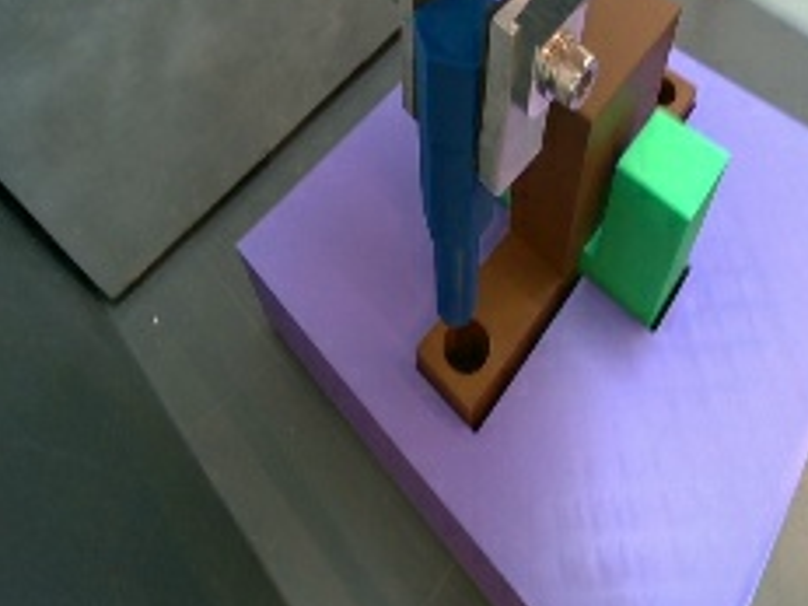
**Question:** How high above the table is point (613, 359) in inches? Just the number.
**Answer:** 2.1

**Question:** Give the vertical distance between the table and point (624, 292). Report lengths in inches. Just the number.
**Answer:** 2.4

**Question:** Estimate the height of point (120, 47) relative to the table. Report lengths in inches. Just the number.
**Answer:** 2.8

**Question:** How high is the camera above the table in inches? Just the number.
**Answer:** 10.2

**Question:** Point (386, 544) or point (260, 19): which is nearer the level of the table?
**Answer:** point (386, 544)

